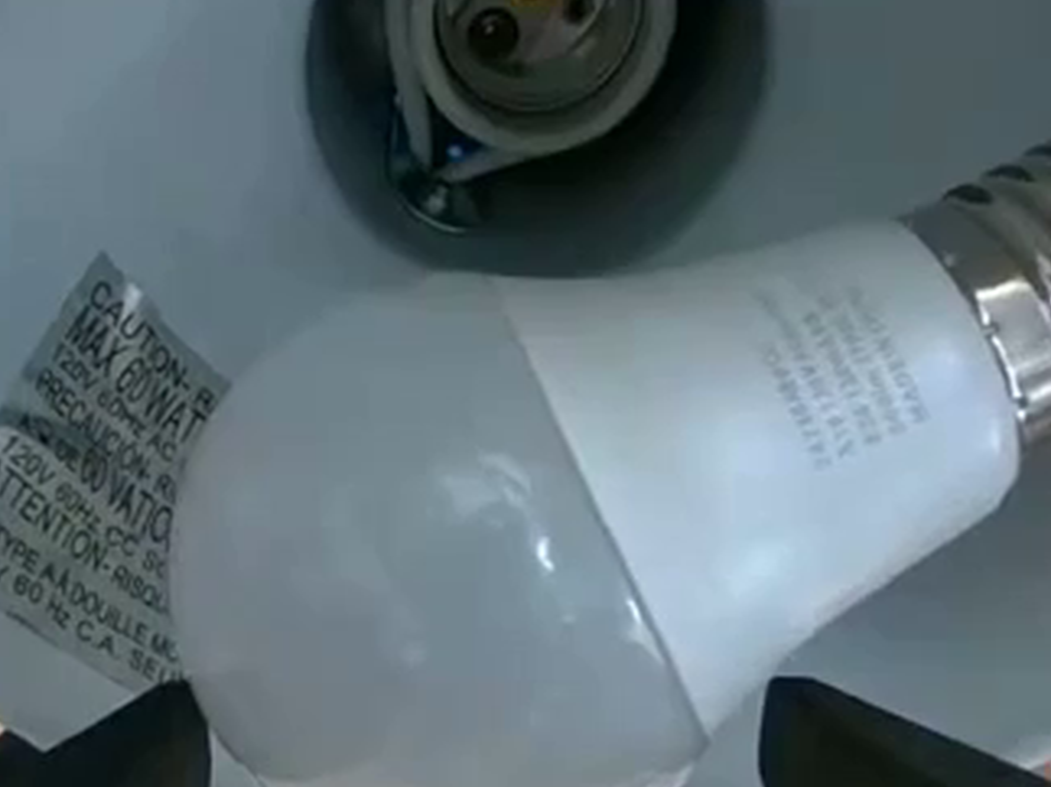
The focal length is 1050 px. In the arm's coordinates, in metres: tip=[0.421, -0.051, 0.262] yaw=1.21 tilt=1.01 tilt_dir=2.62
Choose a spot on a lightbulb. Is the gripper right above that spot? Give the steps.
Lightbulb: at (603, 508)
Spot straight below the gripper: (495, 721)
Offset right in the picture ≈ 0.000 m
Offset up in the picture ≈ 0.004 m
Picture right, in the arm's axes = (cos(yaw), sin(yaw)) = (cos(1.21), sin(1.21)) = (0.353, 0.936)
Picture up, in the arm's axes = (-sin(yaw), cos(yaw)) = (-0.936, 0.353)
Move = offset right · picture right + offset up · picture up = 0.000 · (0.353, 0.936) + 0.004 · (-0.936, 0.353) = (-0.004, 0.001) m
New position = tip + move = (0.421, -0.051) + (-0.004, 0.001) = (0.417, -0.050) m
Length of the move = √((-0.004)² + 0.001²) = 0.004 m
Lined up (within 0.02 m)? 0.004 < 0.02, so yes
